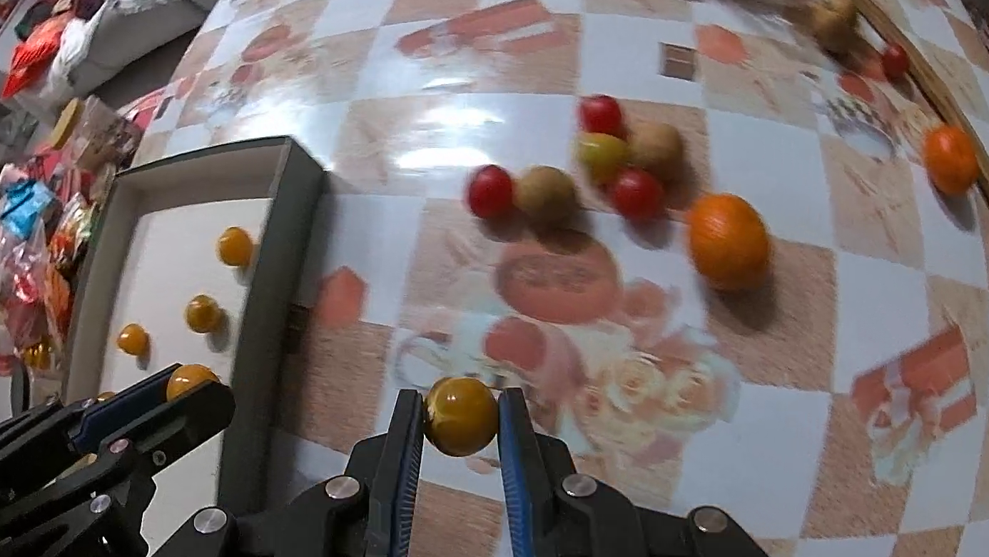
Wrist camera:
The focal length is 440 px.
Operator: What's the depth to the small red tomato at 489,193 in centimeters?
Robot: 18.2 cm
Operator: What's the depth to the orange at 727,229 in centimeters?
Robot: 13.5 cm
Operator: To pick up the small red tomato at 489,193, how wide is it across in centimeters?
Robot: 2.0 cm
